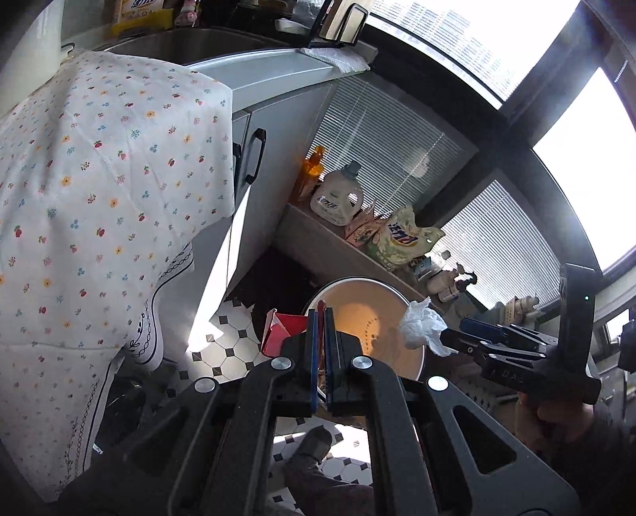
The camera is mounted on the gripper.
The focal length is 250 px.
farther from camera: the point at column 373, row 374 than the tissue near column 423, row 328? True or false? False
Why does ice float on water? Ice floats because it is less dense than liquid water.
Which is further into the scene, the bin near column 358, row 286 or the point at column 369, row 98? The point at column 369, row 98
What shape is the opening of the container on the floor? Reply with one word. Round
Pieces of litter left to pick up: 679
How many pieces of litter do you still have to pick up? I still have 679 pieces of litter to pick up.
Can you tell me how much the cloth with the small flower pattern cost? I can't tell what the cloth cost from what I see.
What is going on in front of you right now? I see a sunlit corner by some windows, with a patterned cloth hanging from a counter, cleaning bottles on a ledge, and a black gripper holding something white and crumpled near a round container.
